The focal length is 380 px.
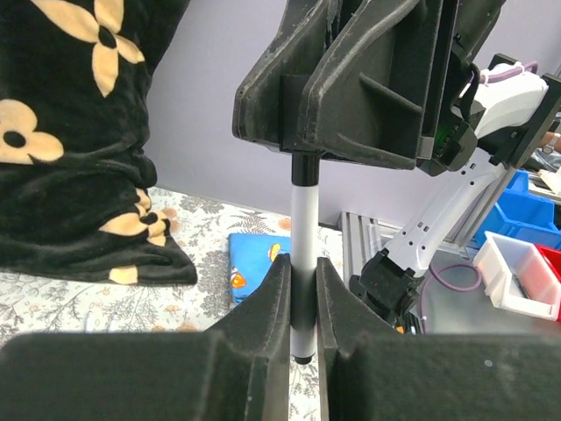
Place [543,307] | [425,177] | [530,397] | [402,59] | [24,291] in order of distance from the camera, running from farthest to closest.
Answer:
[425,177] → [543,307] → [24,291] → [402,59] → [530,397]

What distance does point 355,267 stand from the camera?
74.2cm

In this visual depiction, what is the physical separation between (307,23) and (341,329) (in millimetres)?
95

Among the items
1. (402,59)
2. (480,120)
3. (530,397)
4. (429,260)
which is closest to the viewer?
(530,397)

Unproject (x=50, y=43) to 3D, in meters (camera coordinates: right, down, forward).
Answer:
(-0.306, -0.223, 0.530)

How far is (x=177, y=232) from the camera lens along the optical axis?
2.364ft

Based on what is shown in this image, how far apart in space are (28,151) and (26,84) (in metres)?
0.088

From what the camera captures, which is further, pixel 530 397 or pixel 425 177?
pixel 425 177

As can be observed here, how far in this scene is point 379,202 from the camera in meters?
0.871

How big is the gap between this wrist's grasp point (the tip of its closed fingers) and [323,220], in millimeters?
762

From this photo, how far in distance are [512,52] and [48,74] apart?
754 millimetres

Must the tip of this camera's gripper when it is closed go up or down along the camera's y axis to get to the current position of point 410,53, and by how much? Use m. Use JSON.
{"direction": "up", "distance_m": 0.081}

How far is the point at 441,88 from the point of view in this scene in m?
0.160

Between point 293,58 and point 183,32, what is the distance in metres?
0.667

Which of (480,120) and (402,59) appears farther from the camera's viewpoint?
(480,120)

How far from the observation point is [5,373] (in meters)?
0.034

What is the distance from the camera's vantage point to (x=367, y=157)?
12.2 cm

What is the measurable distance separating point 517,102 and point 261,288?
0.401m

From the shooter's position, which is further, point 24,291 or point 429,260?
point 24,291

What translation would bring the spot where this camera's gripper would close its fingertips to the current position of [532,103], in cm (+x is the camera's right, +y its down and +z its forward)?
(27.9, -14.3, 25.9)

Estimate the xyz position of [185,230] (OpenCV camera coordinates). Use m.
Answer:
(-0.178, 0.038, 0.731)

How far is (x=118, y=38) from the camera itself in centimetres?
59.0

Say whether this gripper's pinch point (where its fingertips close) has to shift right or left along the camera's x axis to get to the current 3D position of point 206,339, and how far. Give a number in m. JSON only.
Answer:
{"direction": "left", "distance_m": 0.017}

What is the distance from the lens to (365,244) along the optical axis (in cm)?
80.5

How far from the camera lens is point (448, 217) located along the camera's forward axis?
0.503 meters

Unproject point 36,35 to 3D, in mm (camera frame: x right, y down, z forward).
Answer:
(-318, -229, 521)

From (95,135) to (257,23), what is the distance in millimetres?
336
